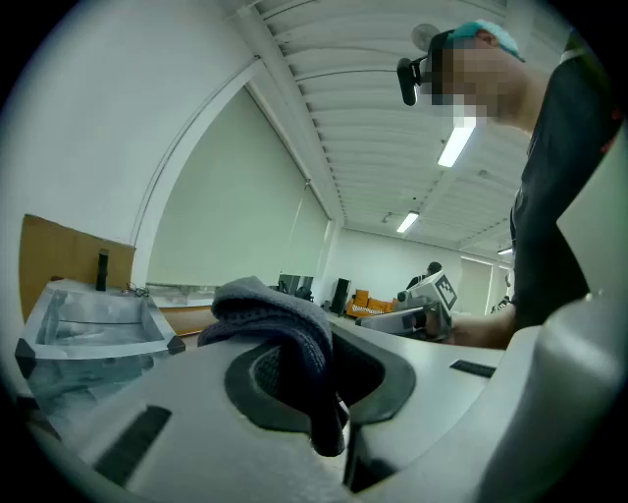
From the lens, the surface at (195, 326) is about 0.6 m away.
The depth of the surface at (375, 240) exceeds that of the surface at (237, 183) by 3.2 m.
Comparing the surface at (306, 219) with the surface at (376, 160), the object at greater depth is the surface at (306, 219).
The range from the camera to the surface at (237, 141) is 1.1 m.
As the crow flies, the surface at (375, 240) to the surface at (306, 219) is 2.6 m.
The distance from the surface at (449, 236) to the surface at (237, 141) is 5.0 m.
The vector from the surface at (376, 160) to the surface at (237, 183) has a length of 2.0 m.
